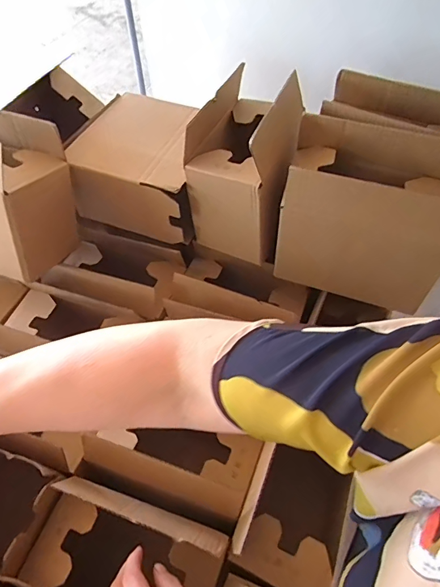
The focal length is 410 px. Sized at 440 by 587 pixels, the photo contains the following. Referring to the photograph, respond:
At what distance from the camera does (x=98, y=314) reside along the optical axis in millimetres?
701

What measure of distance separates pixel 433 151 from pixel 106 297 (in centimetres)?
54.1

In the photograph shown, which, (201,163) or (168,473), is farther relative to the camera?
(201,163)

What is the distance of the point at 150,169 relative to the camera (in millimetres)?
656

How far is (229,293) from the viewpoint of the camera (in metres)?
0.659

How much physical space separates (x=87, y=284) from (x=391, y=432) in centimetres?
59.0

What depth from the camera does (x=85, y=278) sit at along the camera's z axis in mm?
698

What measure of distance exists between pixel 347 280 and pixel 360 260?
1.95 inches

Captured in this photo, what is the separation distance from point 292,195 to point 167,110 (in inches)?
14.35

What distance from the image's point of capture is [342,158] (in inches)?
24.70

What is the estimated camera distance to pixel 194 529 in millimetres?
489

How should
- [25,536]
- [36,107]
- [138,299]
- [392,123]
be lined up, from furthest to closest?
[36,107] → [138,299] → [392,123] → [25,536]

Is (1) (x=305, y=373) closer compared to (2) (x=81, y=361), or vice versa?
(1) (x=305, y=373)

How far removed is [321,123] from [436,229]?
22.2cm

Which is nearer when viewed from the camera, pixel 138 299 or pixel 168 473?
pixel 168 473

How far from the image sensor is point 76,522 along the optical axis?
0.518 m

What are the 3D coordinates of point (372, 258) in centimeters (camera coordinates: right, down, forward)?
(21.3, -4.9, 56.5)

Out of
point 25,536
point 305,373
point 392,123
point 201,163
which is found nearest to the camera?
point 305,373

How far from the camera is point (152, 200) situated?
0.656 metres

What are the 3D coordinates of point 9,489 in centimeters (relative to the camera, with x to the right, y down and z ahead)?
(-40.4, 37.5, 77.8)

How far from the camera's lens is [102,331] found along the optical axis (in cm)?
32.2

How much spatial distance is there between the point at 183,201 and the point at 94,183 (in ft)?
0.513

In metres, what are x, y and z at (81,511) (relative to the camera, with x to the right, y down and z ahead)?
(-0.179, 0.281, 0.525)
